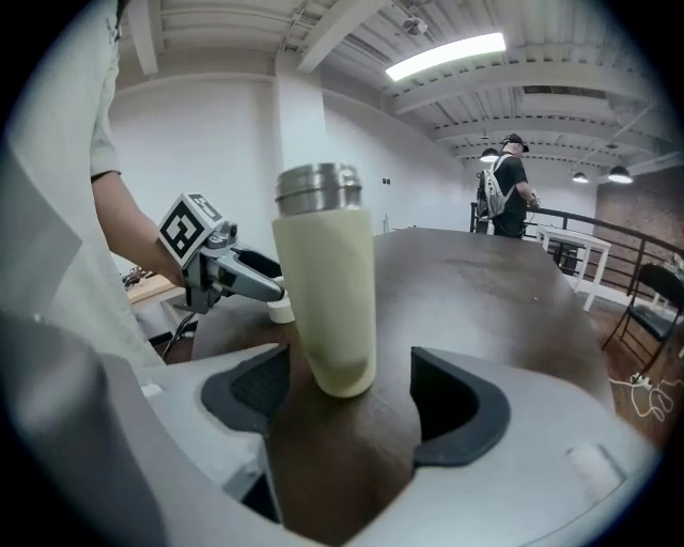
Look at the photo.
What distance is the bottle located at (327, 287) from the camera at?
75 millimeters
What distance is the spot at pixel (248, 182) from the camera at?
1195 millimeters
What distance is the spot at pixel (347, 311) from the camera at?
80 millimeters
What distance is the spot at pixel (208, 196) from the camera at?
1021 millimeters
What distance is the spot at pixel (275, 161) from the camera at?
1271 millimeters
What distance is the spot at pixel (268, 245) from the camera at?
1465 millimeters
